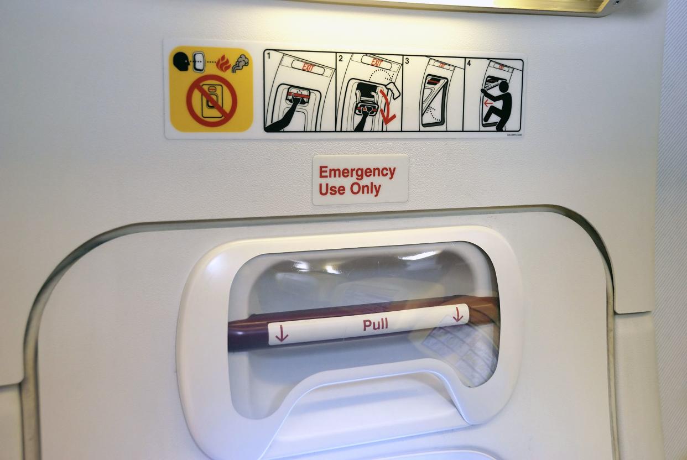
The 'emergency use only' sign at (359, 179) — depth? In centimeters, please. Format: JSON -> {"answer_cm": 66.0}
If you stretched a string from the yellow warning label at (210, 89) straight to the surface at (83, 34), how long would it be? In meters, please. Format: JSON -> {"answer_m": 0.106}
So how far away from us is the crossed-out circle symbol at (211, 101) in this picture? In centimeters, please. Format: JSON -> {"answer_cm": 61.7}
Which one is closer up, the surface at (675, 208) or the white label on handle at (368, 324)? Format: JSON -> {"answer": "white label on handle at (368, 324)"}
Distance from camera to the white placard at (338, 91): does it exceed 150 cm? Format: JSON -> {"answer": false}
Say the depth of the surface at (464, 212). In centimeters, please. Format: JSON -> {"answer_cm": 70.1}
